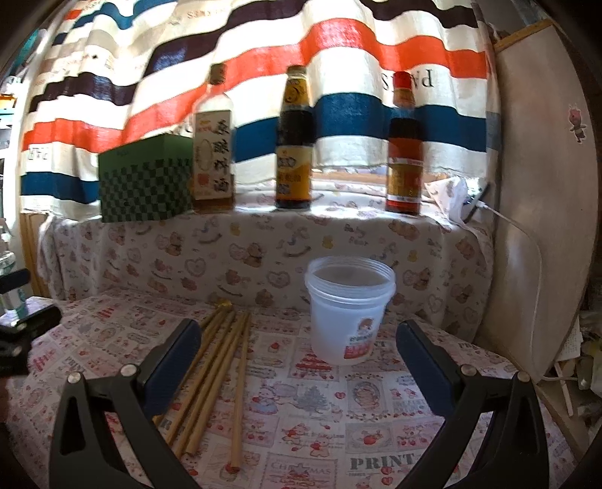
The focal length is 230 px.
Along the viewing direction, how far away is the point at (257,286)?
~34 cm
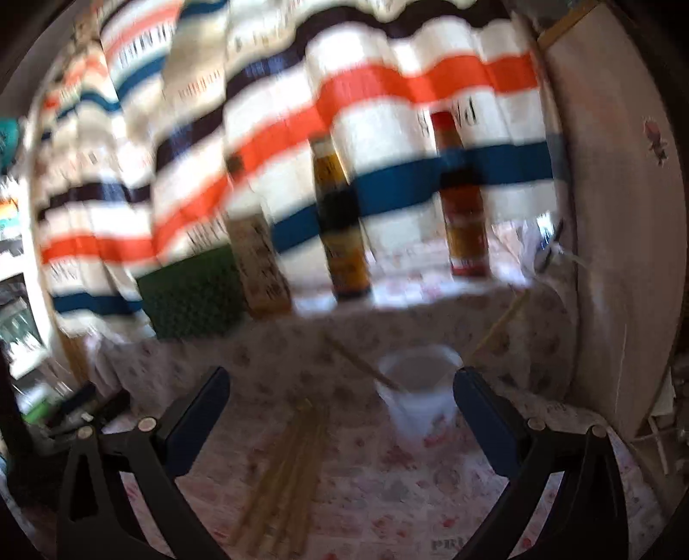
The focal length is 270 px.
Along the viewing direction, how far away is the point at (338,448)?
~29 cm
